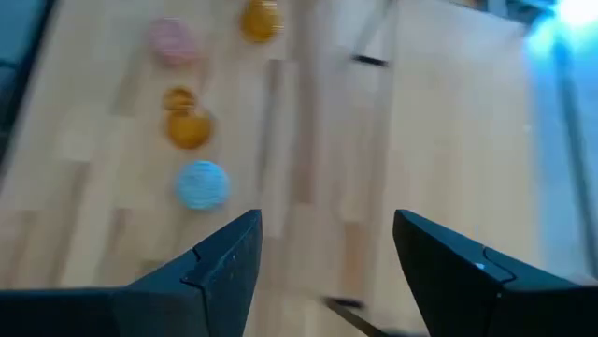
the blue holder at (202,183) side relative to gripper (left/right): Left.
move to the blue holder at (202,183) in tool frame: 14.1 cm to the left, 9.6 cm down and 25.5 cm forward.
